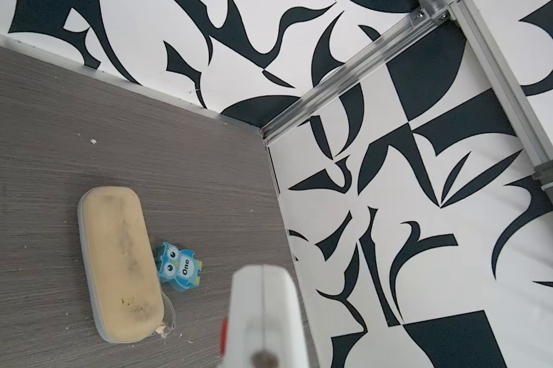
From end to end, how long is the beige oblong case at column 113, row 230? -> The overall length of the beige oblong case at column 113, row 230 works out to 18 cm.
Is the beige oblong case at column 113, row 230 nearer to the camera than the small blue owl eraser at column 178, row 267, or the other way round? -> Comparing how far the small blue owl eraser at column 178, row 267 and the beige oblong case at column 113, row 230 are from the camera, the nearer is the beige oblong case.
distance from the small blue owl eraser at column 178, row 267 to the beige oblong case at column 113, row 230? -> Straight-line distance, the small blue owl eraser at column 178, row 267 to the beige oblong case at column 113, row 230: 11 cm.
